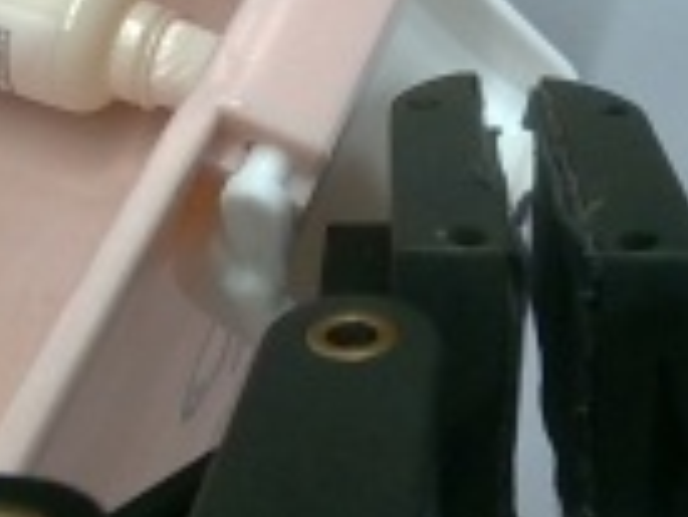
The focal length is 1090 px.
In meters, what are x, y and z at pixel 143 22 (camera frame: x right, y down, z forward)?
(-0.038, -0.046, 0.212)

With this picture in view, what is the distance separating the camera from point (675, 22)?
25.3 cm

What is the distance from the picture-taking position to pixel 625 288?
0.082m

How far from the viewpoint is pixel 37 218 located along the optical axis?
8.51 inches

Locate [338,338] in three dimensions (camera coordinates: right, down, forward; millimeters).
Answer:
(0, 6, 81)

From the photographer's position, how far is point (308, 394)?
7.2 centimetres

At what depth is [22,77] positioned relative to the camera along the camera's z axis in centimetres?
21.4

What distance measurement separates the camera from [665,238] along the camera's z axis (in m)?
0.083

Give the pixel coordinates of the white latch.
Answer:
(258, 218)

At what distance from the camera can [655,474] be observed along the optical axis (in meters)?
0.084

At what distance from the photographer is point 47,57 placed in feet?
0.692
